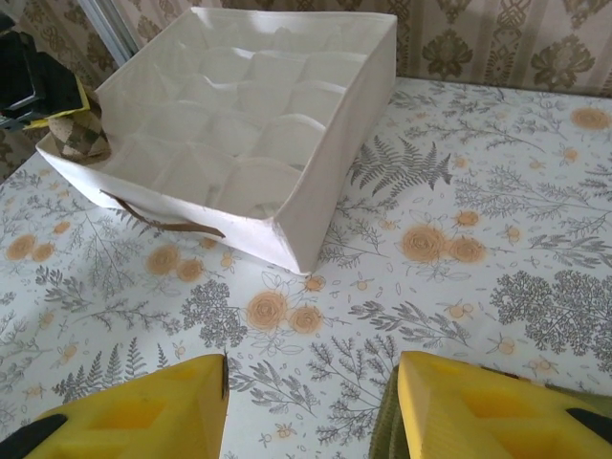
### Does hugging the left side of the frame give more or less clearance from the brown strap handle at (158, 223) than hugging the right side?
less

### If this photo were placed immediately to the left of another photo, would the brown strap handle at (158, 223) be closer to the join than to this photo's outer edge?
no

